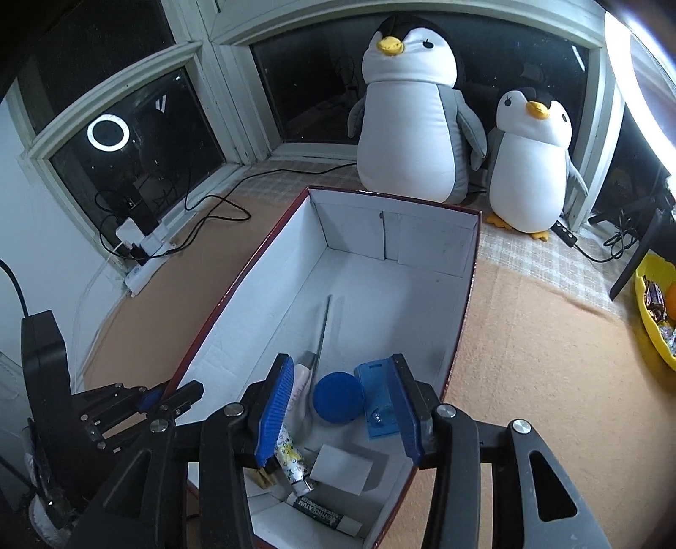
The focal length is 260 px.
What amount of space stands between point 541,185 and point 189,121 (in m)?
0.69

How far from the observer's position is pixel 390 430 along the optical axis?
20.9 cm

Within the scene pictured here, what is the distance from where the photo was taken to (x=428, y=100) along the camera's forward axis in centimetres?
24.0

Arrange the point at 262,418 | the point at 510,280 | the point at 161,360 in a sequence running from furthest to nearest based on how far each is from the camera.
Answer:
the point at 161,360 > the point at 510,280 > the point at 262,418

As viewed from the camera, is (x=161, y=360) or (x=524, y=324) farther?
(x=161, y=360)

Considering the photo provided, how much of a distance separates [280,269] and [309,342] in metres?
0.09

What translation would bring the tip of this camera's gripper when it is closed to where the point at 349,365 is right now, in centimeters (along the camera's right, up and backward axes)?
(0.9, -3.7, -12.9)

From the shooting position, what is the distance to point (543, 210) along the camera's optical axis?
0.26m

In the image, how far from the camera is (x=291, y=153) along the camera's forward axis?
0.56 metres

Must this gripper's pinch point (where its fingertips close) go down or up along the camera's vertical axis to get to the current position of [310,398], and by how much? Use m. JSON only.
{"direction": "down", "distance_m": 0.068}

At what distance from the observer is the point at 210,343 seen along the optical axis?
0.20 metres

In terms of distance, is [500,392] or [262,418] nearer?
[262,418]

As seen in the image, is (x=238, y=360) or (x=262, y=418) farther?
(x=238, y=360)

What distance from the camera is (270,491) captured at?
193 millimetres

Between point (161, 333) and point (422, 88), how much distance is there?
49.6 centimetres

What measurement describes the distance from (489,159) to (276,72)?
0.48m

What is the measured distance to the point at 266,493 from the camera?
0.19 m

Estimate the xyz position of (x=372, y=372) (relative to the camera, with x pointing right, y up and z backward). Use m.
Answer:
(0.032, -0.077, -0.244)

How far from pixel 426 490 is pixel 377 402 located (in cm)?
10.1

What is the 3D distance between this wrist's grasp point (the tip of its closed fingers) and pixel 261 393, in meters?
0.05

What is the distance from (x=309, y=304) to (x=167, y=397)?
191 millimetres

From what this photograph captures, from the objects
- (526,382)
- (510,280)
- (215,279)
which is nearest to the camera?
(526,382)

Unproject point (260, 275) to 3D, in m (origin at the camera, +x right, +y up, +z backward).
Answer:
(-0.076, 0.017, -0.243)

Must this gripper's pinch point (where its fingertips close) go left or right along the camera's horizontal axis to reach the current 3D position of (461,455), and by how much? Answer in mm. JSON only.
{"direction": "right", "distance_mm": 32}

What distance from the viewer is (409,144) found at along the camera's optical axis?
289 mm

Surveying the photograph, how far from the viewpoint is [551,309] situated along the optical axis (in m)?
0.24

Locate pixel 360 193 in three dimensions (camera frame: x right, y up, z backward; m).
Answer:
(0.022, 0.103, -0.255)
